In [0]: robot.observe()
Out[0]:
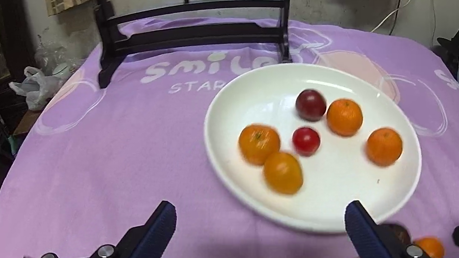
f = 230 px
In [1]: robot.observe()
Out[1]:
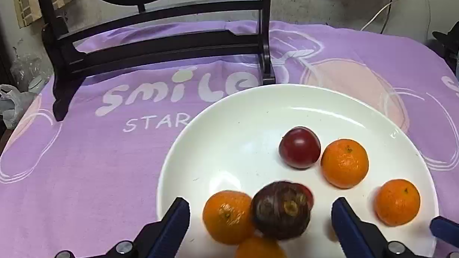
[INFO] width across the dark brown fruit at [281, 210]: 0.042 m
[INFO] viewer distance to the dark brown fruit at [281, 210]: 0.143 m
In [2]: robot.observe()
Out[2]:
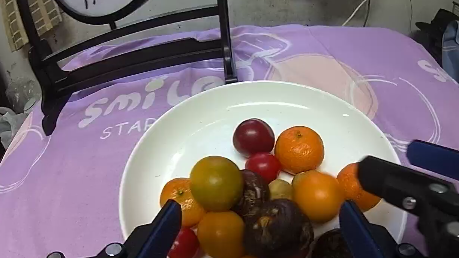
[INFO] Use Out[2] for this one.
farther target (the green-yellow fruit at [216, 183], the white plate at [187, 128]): The white plate
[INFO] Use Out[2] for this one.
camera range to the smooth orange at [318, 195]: 0.148 m
